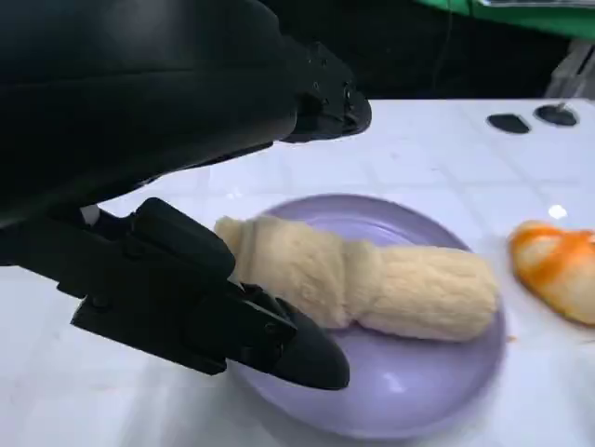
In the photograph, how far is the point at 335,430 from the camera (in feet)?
0.593

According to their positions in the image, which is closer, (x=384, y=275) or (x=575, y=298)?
(x=384, y=275)

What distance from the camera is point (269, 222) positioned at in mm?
224

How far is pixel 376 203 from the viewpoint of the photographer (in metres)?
0.318

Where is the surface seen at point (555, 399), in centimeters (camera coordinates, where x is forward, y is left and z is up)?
(22.5, -15.7, -10.9)

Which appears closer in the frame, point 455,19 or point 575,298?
point 575,298

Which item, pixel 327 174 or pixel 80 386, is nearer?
pixel 80 386

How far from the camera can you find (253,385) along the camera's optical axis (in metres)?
0.202

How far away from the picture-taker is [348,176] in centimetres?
39.0

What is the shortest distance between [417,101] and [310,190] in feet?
0.906

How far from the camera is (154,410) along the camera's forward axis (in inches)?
8.27

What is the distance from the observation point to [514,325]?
262 millimetres

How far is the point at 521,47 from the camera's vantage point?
0.713 meters

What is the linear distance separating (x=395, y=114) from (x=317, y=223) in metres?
0.271

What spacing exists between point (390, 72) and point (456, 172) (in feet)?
1.377

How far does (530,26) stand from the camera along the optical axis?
26.98 inches

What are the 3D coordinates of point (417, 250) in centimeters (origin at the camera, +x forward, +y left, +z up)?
(23.1, -7.3, -1.6)

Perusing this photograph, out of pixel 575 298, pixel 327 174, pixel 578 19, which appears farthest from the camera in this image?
pixel 578 19

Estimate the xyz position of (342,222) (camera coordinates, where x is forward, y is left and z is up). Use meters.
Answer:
(0.318, -0.035, 0.002)

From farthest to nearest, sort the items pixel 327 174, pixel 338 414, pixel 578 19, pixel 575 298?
1. pixel 578 19
2. pixel 327 174
3. pixel 575 298
4. pixel 338 414

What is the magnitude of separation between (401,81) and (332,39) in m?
0.167

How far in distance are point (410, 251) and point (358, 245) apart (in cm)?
3.3

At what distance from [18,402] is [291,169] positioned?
29.0 cm
